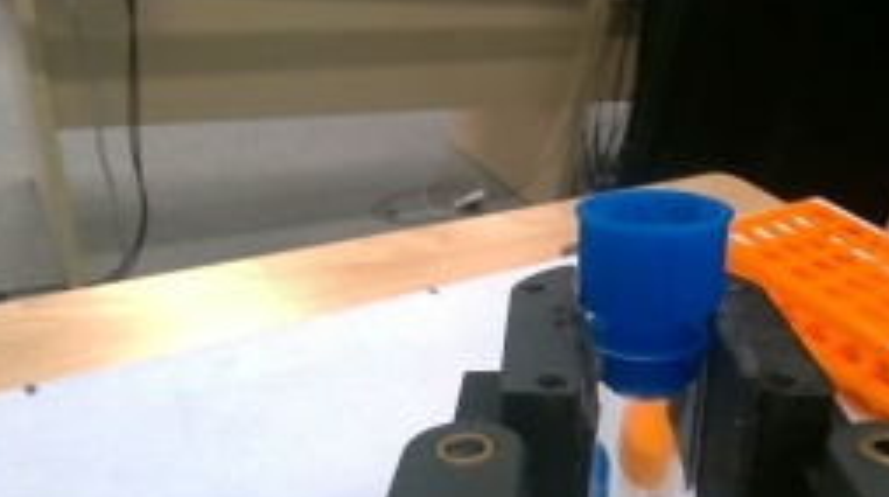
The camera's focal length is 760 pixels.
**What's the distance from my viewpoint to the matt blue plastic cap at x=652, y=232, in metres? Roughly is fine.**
About 0.09 metres.

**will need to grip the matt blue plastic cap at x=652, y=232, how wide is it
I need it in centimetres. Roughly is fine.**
It measures about 2 centimetres.

